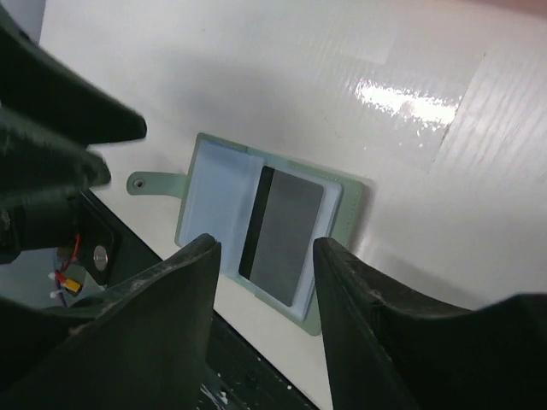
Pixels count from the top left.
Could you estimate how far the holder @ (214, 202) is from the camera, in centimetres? Somewhere near 27 cm.
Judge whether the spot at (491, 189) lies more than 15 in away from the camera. no
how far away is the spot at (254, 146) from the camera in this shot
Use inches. 10 in from the camera.
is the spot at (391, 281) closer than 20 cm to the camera yes
